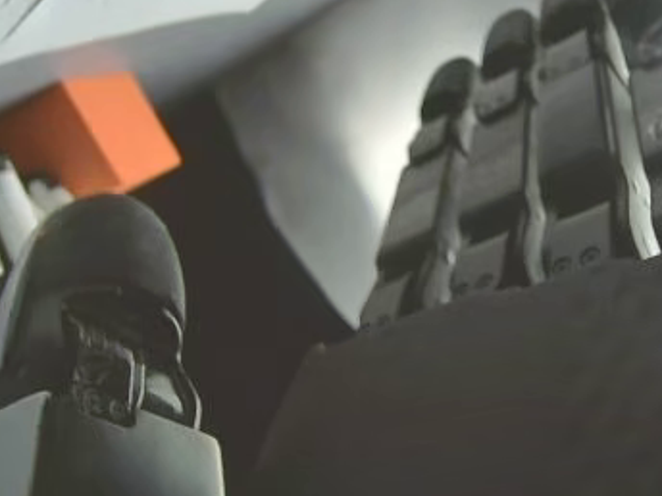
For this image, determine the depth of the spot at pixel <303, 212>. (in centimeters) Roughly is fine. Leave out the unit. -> 62
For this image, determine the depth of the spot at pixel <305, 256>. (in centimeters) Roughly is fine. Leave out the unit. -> 65
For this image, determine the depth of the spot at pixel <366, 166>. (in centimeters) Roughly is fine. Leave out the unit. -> 55
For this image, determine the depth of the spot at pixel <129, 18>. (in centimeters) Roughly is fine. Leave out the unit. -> 26
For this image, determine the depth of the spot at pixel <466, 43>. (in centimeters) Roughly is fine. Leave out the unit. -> 44
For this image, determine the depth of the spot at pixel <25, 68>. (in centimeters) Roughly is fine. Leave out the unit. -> 28
